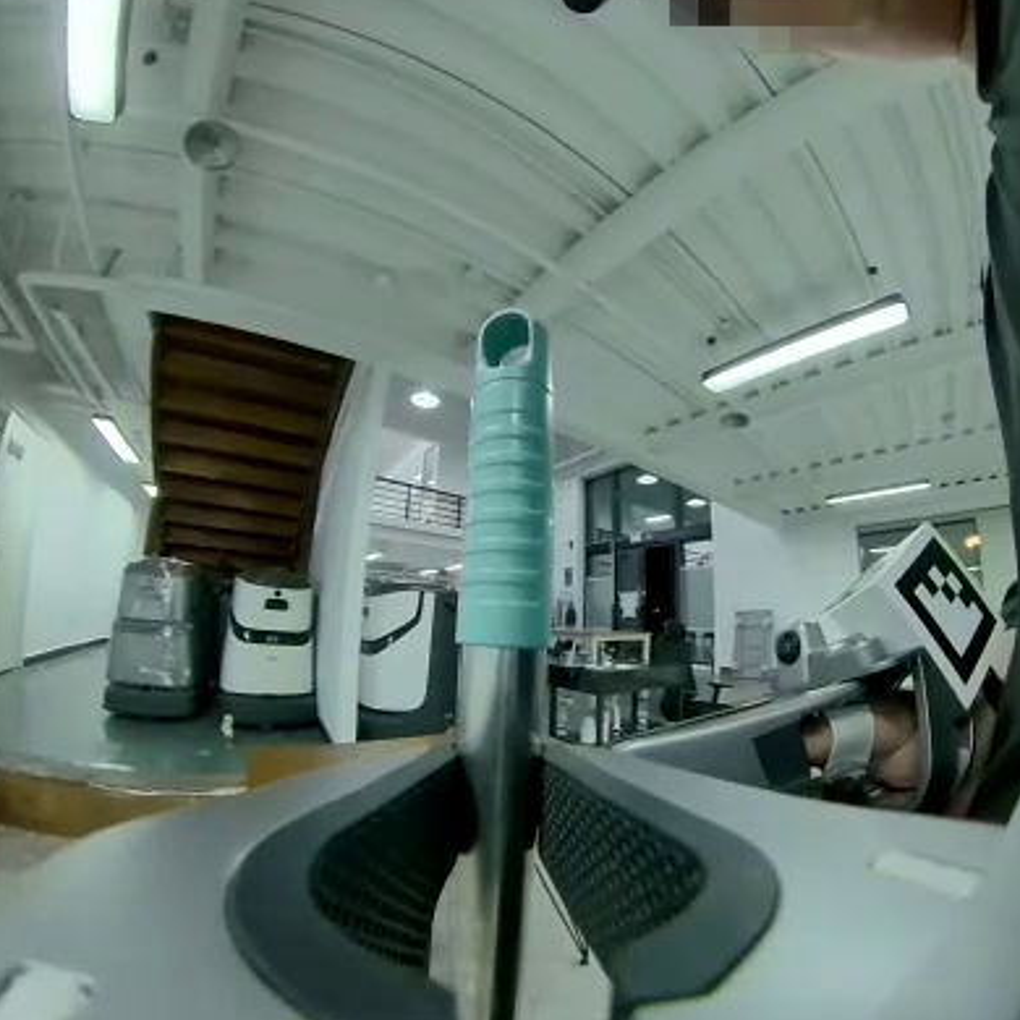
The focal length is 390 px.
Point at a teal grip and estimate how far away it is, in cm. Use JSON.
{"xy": [506, 534], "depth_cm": 9.9}
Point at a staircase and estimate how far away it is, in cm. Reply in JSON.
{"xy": [244, 404], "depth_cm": 232.5}
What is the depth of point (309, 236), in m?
1.49
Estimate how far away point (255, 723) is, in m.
2.15
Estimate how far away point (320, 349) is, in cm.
201.6
